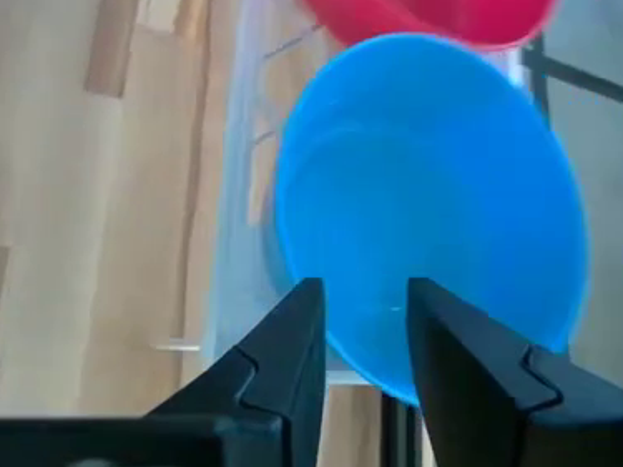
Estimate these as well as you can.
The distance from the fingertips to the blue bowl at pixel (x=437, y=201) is 11 cm.
